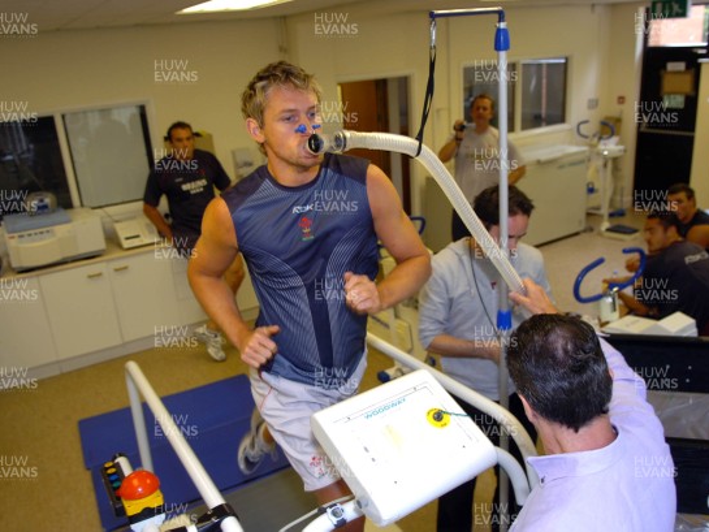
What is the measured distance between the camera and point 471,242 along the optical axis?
246 centimetres

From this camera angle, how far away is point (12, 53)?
4539 millimetres

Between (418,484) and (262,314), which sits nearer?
(418,484)

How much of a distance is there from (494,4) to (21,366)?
425cm

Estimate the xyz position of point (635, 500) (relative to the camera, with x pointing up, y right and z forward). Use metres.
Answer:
(-0.47, 0.56, 1.31)

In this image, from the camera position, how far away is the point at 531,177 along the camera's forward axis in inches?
256

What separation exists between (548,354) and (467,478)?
316mm

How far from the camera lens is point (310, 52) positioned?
5273 mm

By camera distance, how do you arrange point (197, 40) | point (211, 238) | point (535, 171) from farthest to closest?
point (535, 171), point (197, 40), point (211, 238)

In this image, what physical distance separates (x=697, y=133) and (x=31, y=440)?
21.8ft

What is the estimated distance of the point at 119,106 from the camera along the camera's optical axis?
16.6ft

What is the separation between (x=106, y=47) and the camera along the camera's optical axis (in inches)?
191

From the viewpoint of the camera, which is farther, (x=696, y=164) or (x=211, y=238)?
(x=696, y=164)

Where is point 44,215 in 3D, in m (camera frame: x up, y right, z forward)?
(0.36, -2.21, 4.60)

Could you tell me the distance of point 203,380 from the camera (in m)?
4.59

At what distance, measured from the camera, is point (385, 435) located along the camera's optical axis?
4.58 ft

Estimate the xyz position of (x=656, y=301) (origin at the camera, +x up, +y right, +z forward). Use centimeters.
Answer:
(-19, 164, 355)

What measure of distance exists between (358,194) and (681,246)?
7.75 ft

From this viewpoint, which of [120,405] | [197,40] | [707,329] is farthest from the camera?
[197,40]

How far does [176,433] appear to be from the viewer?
1918mm

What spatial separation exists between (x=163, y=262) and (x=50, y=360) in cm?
107

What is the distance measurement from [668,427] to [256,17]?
161 inches
